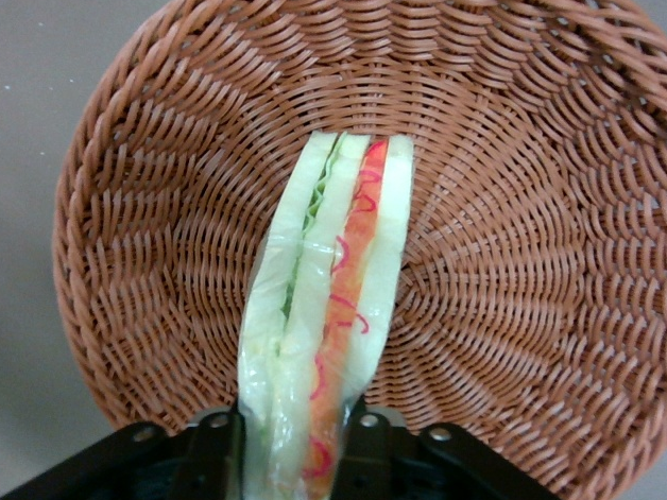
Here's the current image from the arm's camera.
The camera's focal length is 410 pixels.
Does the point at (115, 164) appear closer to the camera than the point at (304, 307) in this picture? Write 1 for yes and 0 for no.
0

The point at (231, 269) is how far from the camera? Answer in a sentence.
The camera depth at the point at (231, 269) is 223 millimeters.

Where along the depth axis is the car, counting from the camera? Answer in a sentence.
I can't find the car in this picture.

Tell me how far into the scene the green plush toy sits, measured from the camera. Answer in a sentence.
No green plush toy in view, so I can't say.

